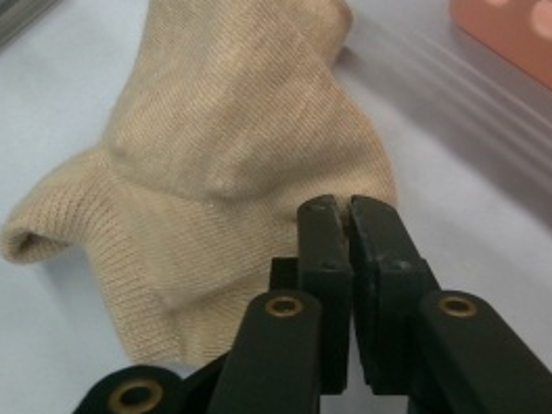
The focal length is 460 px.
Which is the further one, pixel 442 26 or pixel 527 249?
pixel 442 26

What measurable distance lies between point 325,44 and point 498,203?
0.057 meters

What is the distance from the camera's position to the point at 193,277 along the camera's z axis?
0.085 m

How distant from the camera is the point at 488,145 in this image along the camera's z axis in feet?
0.374

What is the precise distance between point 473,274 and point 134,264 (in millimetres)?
75

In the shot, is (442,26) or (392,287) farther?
(442,26)

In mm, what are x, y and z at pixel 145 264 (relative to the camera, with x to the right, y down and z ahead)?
(-24, 11, 87)

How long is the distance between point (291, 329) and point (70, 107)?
115 millimetres

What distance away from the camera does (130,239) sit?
0.087 metres

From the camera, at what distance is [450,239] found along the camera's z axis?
108 millimetres

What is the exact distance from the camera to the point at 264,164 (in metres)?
0.082

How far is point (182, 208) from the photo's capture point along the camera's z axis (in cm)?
8.5

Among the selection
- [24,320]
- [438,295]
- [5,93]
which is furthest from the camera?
[5,93]

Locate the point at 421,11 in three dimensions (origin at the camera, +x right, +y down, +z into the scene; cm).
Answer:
(4.3, -5.8, 13.2)

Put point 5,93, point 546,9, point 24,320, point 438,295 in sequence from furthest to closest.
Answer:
point 5,93, point 24,320, point 546,9, point 438,295

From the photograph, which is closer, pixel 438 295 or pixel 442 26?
pixel 438 295

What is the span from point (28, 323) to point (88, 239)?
0.163 feet

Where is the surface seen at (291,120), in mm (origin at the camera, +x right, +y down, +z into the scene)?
(3, -16, 82)

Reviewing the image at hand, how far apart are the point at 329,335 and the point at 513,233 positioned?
0.198ft

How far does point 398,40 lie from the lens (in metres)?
0.130

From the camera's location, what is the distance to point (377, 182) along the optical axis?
0.094 m

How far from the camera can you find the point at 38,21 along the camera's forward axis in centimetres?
16.0

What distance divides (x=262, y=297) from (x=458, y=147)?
73mm
